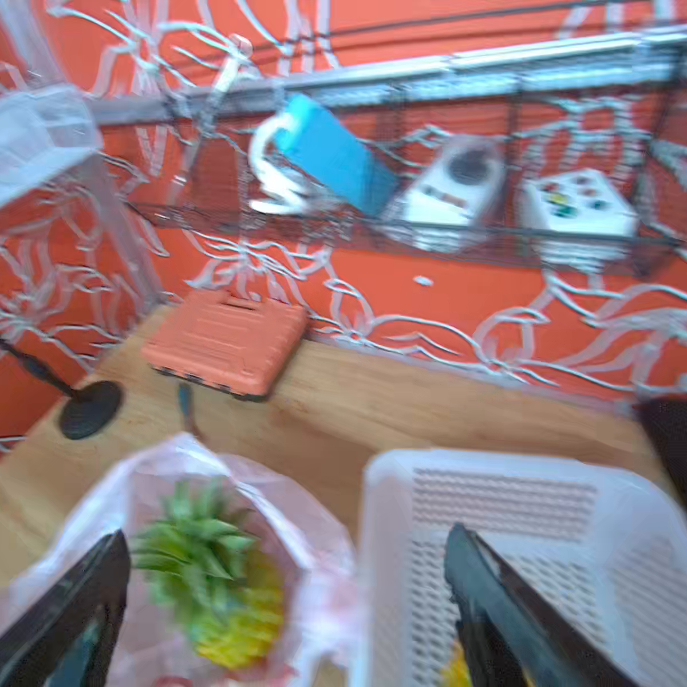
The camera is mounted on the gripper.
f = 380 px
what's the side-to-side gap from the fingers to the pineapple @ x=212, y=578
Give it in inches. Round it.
2 inches left, more or less.
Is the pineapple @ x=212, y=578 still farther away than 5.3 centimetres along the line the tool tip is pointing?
yes
